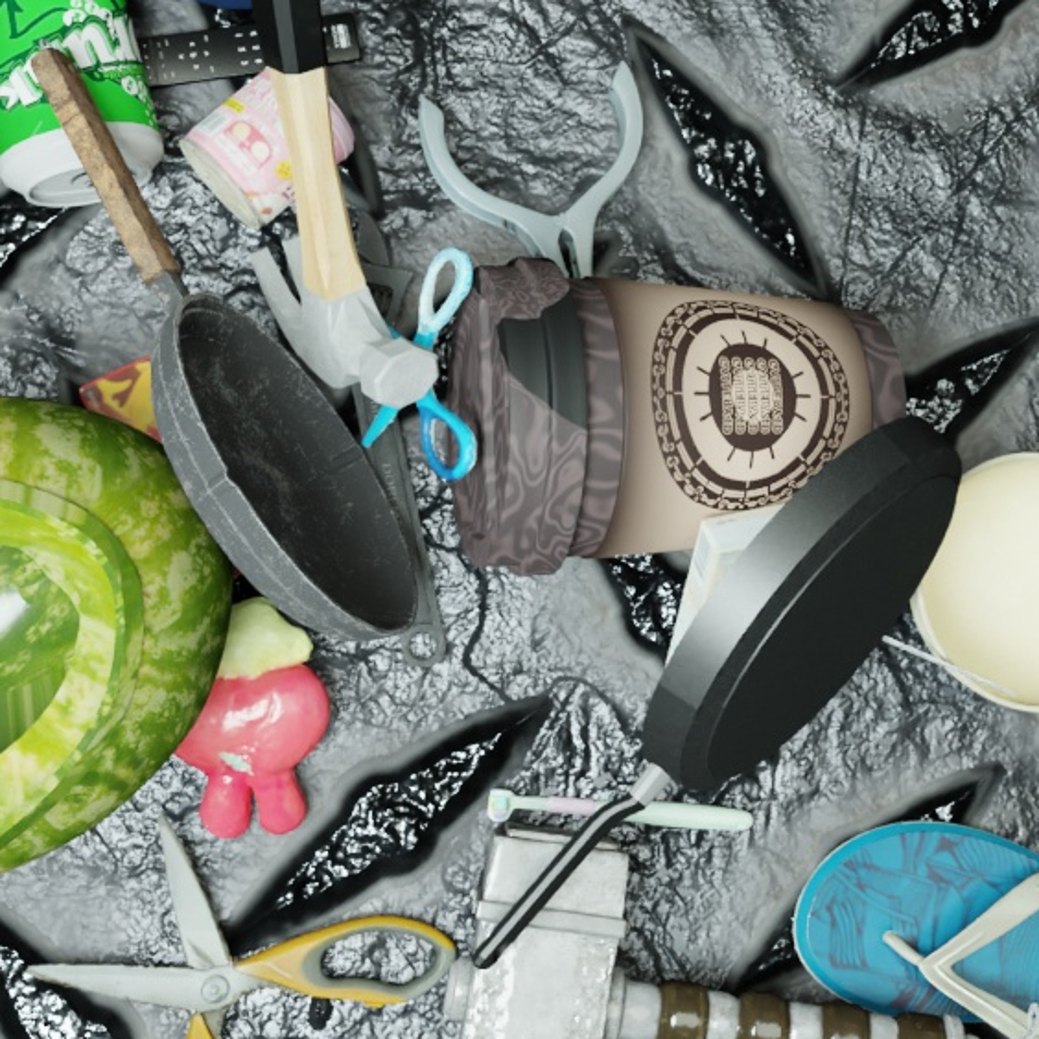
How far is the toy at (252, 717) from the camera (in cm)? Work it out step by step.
Edges: (302, 628), (218, 837)
Actual span ≈ 12.3 cm
Span in pixels = √((302 - 218)² + (837 - 628)²) = 225 px
Focal length ≈ 1690 px
Distance = focal length · actual span / span in pixels = 1690 · 12.3 / 225 = 92.4 cm
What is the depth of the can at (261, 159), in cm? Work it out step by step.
Edges: (214, 194), (329, 99)
Actual span ≈ 8.5 cm
Span in pixels = √((329 - 214)² + (194 - 99)²) = 149 px
Distance = focal length · actual span / span in pixels = 1690 · 8.5 / 149 = 96.4 cm
